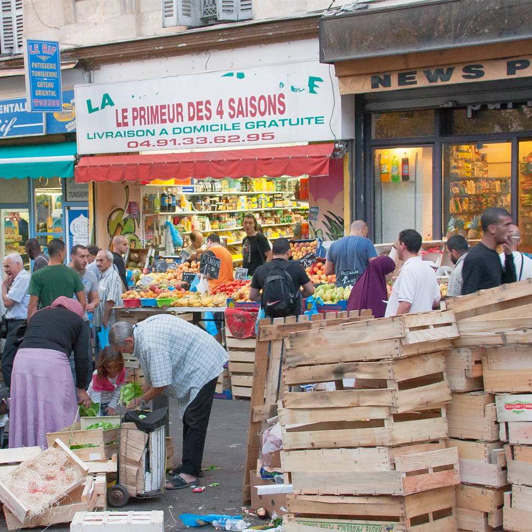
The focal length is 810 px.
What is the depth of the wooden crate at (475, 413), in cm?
475.0
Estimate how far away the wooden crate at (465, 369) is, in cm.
477.7
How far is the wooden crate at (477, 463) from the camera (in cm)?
470.3
